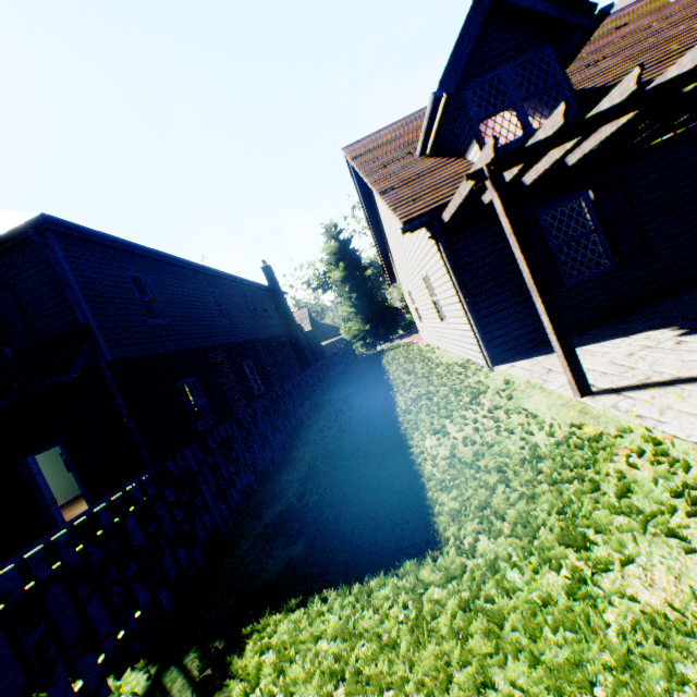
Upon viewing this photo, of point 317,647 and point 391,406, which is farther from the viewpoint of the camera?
point 391,406

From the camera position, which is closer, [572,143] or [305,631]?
[305,631]

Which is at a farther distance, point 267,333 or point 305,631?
point 267,333

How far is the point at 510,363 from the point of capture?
7023 millimetres

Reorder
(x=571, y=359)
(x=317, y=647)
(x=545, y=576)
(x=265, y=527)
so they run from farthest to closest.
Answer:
(x=265, y=527) → (x=571, y=359) → (x=317, y=647) → (x=545, y=576)

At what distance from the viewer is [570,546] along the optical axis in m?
2.34

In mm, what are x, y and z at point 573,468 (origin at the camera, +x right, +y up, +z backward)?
(2013, -1077, -3119)

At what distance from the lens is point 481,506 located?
310 centimetres

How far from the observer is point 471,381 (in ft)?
22.8

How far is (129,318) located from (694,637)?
11013 millimetres

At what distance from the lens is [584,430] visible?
143 inches

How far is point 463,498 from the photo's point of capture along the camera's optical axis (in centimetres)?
331

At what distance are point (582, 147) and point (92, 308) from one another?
1062 centimetres

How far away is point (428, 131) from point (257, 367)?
40.0ft

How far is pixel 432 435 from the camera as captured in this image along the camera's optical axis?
198 inches

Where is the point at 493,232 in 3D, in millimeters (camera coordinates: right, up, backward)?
(3005, 2397, -7203)

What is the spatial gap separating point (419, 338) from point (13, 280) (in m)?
18.0

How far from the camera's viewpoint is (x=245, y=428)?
6355 millimetres

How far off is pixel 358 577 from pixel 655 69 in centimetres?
1131

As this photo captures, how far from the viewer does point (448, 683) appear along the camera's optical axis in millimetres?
1831

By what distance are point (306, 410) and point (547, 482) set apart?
316 inches

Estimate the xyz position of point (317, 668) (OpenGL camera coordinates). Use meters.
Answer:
(-0.20, -2.02, -2.20)

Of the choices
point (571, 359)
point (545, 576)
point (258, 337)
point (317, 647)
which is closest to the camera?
point (545, 576)
